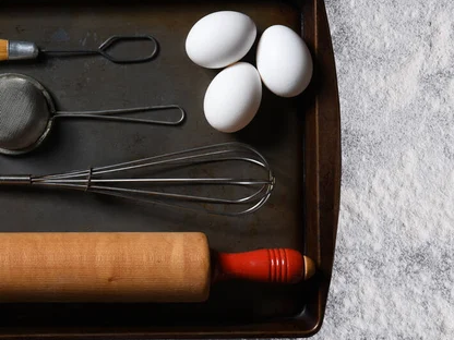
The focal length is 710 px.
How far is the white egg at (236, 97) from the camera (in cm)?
73.9
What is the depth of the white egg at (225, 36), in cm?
73.9
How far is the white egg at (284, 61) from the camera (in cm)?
75.0
